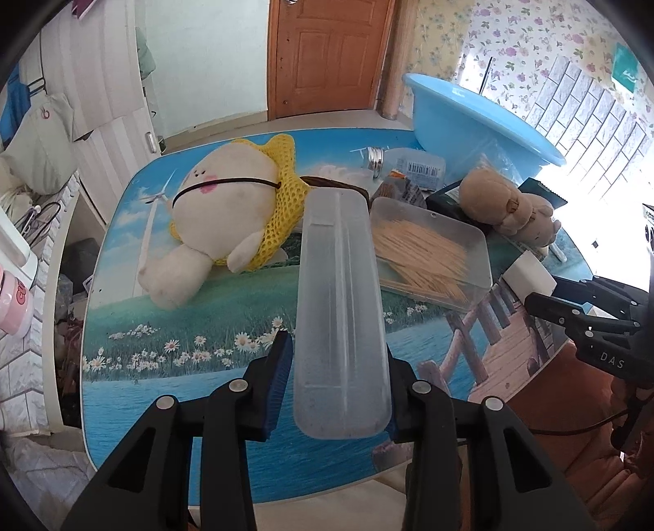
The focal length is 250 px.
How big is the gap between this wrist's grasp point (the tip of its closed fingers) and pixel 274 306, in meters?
0.041

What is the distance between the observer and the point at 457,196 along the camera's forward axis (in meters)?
0.199

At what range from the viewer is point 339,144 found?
0.275m

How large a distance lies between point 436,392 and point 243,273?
135 mm

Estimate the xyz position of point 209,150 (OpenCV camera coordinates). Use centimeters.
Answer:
(-14.5, -15.0, 25.4)

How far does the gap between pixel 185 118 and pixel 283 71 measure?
659mm

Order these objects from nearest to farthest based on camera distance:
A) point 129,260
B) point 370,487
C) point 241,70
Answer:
1. point 370,487
2. point 129,260
3. point 241,70

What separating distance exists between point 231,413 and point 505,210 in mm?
207

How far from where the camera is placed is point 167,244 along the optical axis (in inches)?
6.69

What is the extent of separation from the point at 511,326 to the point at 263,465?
193mm

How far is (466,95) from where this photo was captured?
11.93 inches

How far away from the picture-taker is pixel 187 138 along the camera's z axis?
1.195 meters

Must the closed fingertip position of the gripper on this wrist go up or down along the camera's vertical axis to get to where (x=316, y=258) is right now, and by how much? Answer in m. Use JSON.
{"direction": "up", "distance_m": 0.041}

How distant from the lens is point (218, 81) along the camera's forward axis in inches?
40.23

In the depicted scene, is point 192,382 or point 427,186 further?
point 427,186

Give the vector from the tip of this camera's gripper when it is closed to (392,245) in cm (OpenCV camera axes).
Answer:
(4.4, -5.4, 3.6)

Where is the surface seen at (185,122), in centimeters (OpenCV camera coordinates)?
(-85.9, -90.4, 112.3)

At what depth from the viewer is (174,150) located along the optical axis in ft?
3.834

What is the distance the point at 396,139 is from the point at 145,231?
32.2 cm

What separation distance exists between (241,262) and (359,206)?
2.66 inches

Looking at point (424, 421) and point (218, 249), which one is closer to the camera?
point (424, 421)

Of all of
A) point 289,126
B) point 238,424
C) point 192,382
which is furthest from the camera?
point 289,126

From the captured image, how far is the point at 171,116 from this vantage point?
103.4 cm

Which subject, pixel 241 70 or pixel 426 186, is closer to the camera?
pixel 426 186

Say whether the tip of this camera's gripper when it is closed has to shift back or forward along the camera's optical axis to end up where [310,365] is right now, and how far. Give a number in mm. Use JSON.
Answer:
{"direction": "back", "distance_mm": 49}

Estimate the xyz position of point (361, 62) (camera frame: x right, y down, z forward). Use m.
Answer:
(0.229, -1.498, 1.301)

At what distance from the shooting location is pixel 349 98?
1542 millimetres
